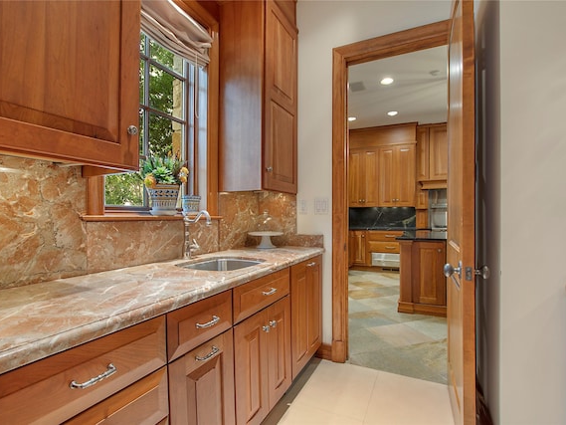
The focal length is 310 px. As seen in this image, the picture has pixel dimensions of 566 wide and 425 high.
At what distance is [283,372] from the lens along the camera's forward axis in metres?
1.78

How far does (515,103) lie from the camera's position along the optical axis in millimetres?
1255

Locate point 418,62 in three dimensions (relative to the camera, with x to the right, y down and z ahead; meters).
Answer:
(1.52, -1.68, 3.42)

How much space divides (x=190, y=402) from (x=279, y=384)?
747 millimetres

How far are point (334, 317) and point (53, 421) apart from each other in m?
1.98

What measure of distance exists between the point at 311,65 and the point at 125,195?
1.77m

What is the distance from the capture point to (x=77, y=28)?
991mm

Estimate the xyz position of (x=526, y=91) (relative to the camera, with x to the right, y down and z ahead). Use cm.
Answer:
(100, -50, 124)

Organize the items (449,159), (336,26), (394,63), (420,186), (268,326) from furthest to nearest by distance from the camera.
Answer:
(420,186) → (394,63) → (336,26) → (449,159) → (268,326)

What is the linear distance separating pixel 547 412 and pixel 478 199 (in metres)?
1.01

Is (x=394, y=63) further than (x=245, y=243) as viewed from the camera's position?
Yes

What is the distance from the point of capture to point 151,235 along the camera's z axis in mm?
1739

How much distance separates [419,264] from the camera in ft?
11.3

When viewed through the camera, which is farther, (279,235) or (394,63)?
(394,63)

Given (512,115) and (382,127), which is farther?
(382,127)

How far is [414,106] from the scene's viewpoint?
15.9ft

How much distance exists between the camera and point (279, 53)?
7.54ft

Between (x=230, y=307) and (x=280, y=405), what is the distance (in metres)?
0.97

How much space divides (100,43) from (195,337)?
1.07 metres

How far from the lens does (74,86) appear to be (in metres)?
0.99

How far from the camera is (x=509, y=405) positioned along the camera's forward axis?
4.15 feet

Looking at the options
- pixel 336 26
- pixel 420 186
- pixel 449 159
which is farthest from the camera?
pixel 420 186

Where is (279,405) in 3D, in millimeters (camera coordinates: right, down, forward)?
(-24, 1167, 1859)
